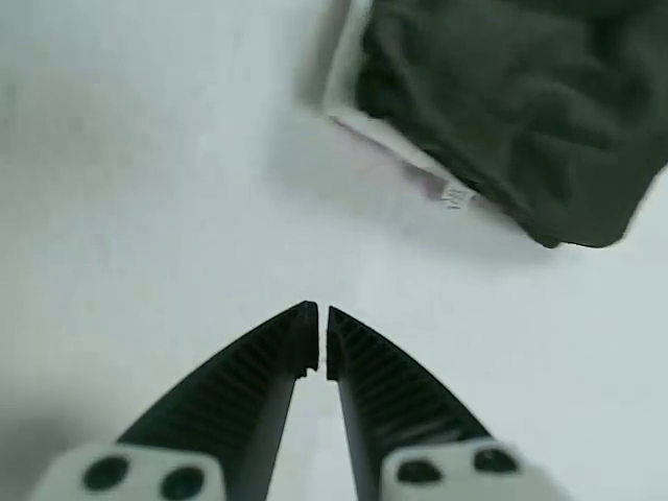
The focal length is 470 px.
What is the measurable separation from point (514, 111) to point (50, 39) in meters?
0.235

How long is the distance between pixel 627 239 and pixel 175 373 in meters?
0.278

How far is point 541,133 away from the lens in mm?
230

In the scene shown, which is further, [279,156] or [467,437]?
[279,156]

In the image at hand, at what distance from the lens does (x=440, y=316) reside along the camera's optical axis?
27.4 centimetres

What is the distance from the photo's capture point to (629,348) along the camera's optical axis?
29.6 centimetres

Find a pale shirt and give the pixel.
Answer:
[367,124]

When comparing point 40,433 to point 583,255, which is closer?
point 40,433

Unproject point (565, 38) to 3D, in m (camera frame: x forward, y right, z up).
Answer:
(0.239, 0.112, 0.108)

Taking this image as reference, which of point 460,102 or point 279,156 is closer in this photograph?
point 460,102

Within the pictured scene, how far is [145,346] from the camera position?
0.810 feet

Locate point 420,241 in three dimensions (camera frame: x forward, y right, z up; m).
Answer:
(0.272, 0.044, 0.005)

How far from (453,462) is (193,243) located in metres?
0.205

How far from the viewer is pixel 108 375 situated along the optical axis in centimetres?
24.4

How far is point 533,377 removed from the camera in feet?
0.933

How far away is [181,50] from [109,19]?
1.52 inches

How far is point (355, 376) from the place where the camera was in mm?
101

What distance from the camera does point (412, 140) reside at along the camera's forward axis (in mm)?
207
